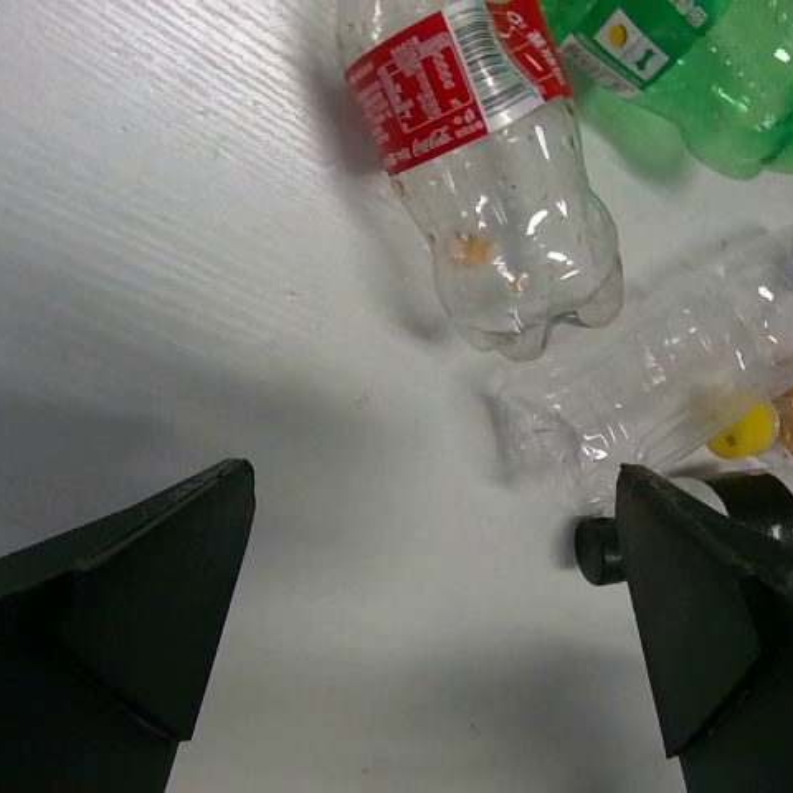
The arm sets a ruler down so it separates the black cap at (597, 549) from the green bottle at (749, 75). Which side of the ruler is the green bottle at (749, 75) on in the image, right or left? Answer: right
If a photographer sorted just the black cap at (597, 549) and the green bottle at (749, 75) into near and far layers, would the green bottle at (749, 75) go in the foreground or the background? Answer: the foreground
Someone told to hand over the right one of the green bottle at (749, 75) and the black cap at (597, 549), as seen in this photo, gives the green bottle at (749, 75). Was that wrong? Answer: no
